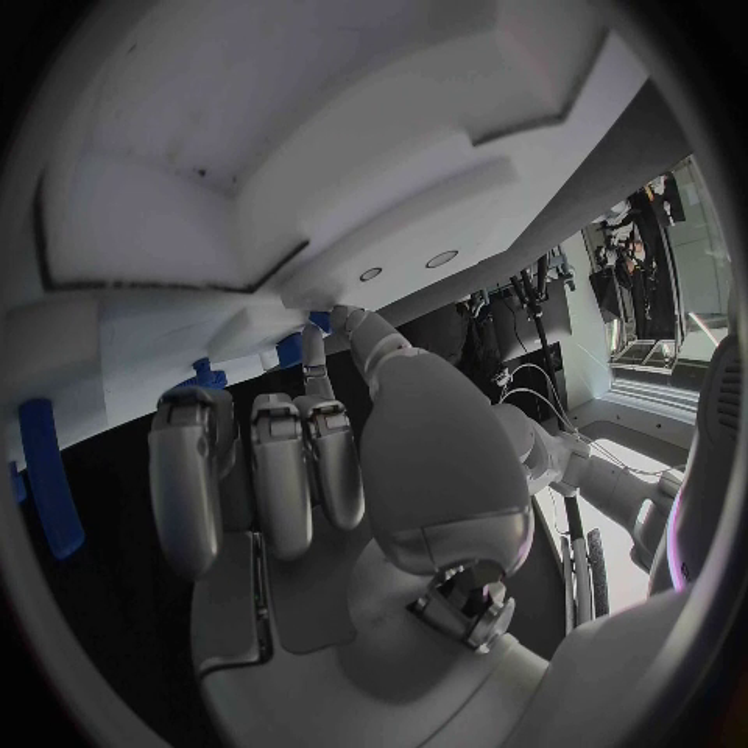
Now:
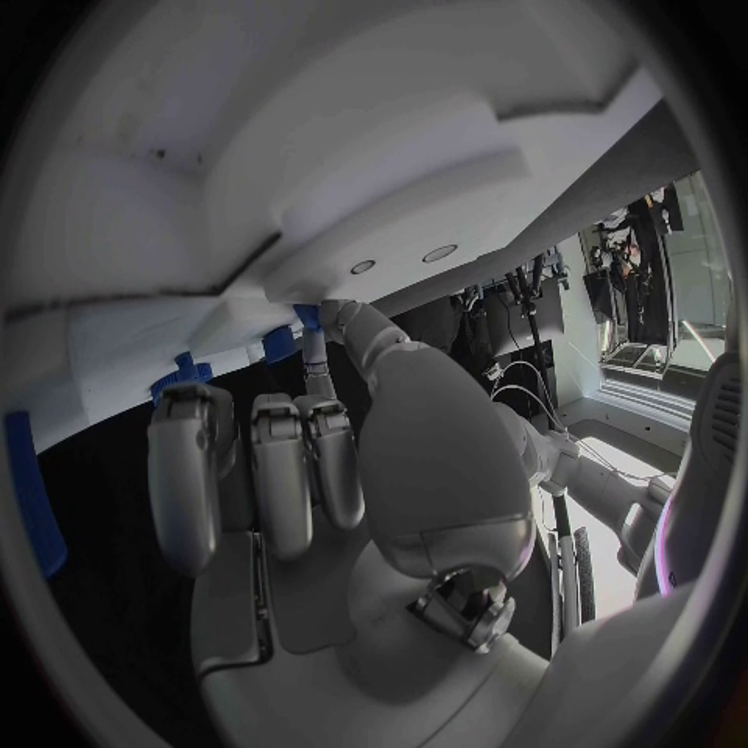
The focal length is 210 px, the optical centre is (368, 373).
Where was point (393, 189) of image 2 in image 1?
[396, 202]
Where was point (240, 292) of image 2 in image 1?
[258, 299]
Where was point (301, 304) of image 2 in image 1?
[314, 311]
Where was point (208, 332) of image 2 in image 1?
[226, 338]
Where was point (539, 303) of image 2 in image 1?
[546, 305]
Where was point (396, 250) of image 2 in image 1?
[401, 257]
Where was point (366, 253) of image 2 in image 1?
[374, 261]
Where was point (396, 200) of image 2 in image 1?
[399, 211]
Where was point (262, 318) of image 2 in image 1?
[278, 325]
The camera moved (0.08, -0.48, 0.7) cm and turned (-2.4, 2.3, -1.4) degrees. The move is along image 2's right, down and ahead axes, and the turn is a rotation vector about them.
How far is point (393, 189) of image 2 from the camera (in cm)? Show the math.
Match in image 1: (396, 202)
Lens distortion: too large to triangulate
Depth by eye: about 5.6 cm
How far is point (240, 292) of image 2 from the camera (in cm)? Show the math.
Match in image 1: (258, 299)
Lens distortion: too large to triangulate
Depth by eye: about 7.7 cm
